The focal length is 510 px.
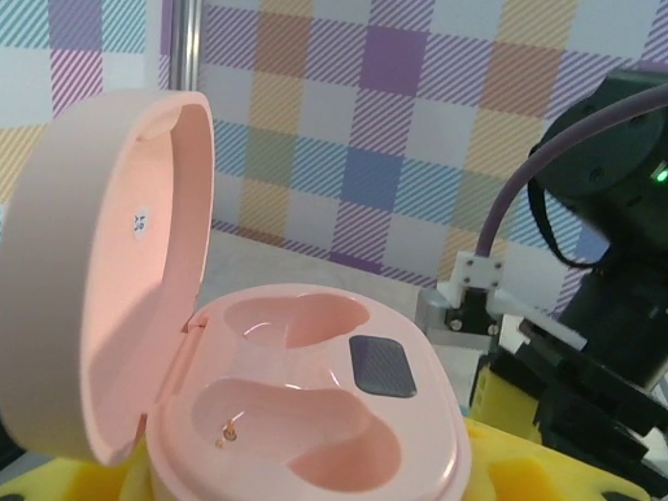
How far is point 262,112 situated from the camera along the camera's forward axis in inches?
32.45

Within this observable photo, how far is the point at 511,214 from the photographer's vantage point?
74.5cm

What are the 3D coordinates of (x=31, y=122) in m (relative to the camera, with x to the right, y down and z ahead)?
(-0.366, -0.155, 0.592)

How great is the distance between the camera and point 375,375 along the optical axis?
0.070 metres

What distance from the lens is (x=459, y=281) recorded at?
0.259 metres

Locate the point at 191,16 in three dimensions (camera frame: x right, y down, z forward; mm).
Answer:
(-225, -369, 786)

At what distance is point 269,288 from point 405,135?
2.308 ft

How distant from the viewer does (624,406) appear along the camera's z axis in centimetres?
23.7

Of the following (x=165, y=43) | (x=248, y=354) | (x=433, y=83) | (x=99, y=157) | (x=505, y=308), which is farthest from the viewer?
(x=165, y=43)

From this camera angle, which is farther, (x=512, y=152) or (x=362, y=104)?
(x=362, y=104)

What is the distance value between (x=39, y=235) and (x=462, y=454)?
5.2 centimetres

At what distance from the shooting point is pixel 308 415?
0.062m

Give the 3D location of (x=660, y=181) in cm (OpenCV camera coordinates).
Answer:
(13.5, -2.9, 21.7)

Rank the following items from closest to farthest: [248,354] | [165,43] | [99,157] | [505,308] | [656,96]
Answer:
[99,157], [248,354], [656,96], [505,308], [165,43]

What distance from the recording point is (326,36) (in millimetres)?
758

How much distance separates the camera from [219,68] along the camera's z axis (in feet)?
2.707

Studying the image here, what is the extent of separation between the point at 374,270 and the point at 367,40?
1.156 feet

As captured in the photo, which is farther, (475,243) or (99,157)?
(475,243)

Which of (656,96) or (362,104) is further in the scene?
(362,104)

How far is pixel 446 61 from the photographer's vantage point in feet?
2.348

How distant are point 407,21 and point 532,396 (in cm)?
57.1

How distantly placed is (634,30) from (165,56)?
0.661m

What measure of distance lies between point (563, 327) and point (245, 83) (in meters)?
0.680
